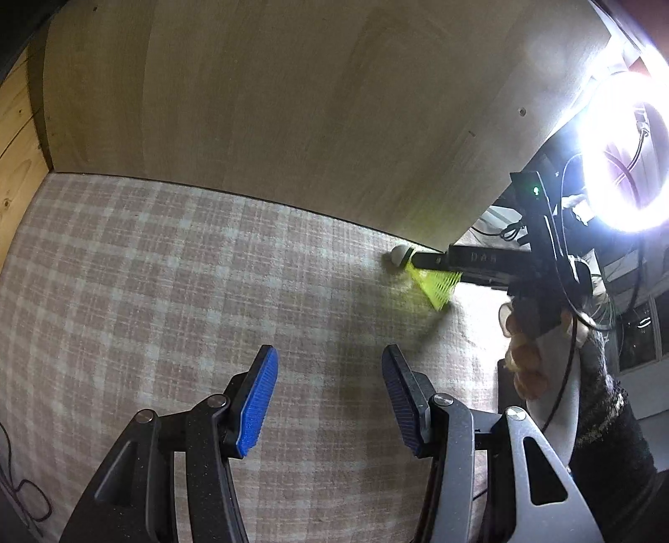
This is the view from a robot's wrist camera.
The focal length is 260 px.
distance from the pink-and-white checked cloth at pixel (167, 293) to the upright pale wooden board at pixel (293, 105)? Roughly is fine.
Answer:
Estimated: 18 cm.
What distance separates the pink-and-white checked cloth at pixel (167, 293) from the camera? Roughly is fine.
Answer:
I'd estimate 18 cm.
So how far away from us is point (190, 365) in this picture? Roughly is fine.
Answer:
17 cm.
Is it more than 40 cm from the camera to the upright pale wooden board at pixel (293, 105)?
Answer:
Nope
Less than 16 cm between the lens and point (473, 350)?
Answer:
Nope
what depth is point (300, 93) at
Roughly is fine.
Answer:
It's 14 cm away.
